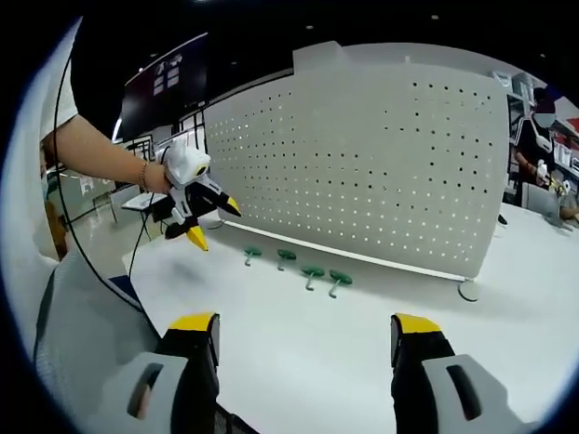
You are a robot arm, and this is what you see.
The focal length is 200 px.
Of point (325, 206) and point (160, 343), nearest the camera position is point (160, 343).
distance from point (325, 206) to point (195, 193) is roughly 0.272 meters
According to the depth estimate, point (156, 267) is 0.404 meters from the camera.
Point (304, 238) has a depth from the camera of 0.445 meters.
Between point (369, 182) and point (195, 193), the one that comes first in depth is point (369, 182).
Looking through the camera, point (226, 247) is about 0.472 meters away.
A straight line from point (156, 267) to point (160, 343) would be 0.443 meters long.
